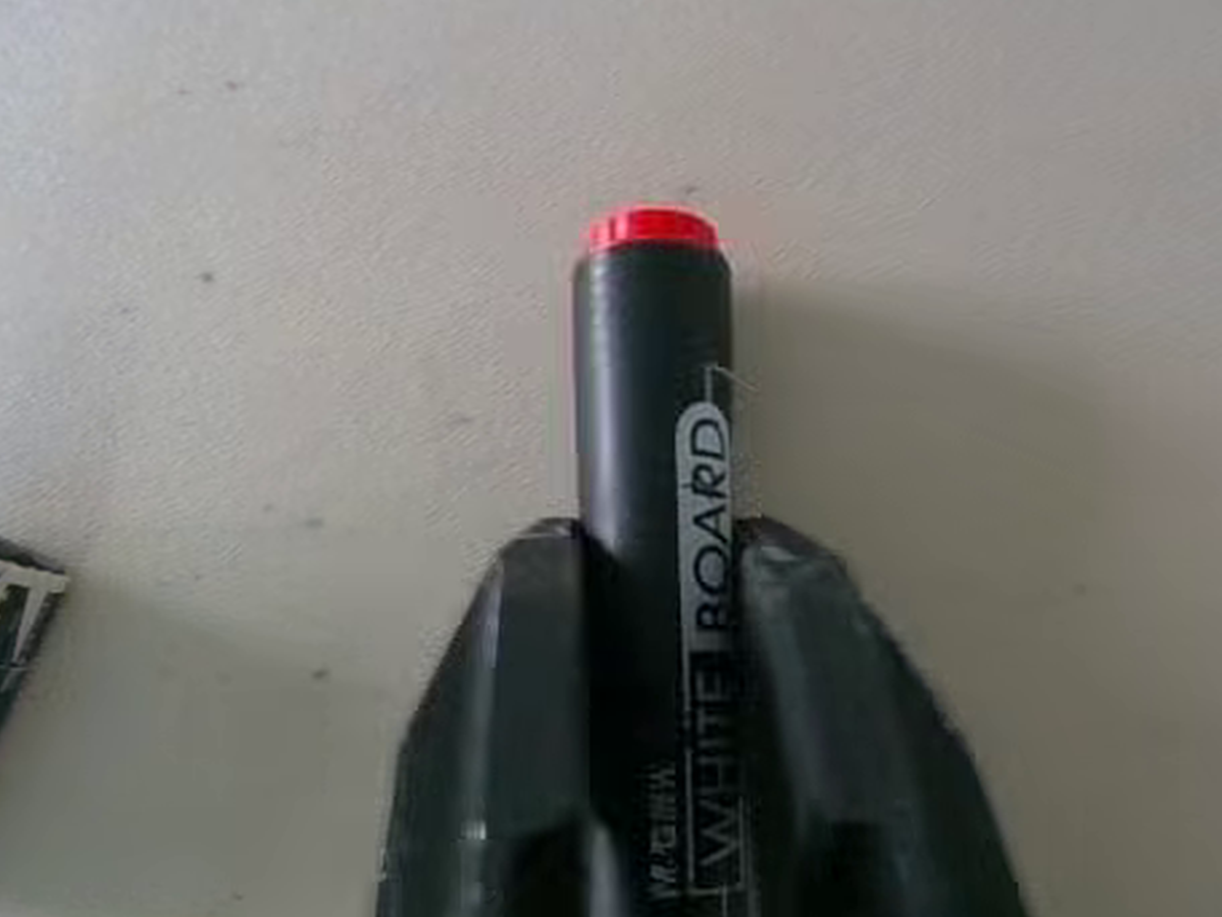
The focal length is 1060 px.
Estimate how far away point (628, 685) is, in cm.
10.8
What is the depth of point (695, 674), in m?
0.11
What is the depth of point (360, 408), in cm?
13.6
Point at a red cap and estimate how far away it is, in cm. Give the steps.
Location: (671, 226)
Edge pixels: (590, 230), (710, 225)
Apparent span = √((710 − 590)² + (230 − 225)²) = 120 px
Actual span ≈ 1.3 cm
Depth = focal length × actual span / apparent span = 1060 × 1.3 / 120 = 11.5 cm
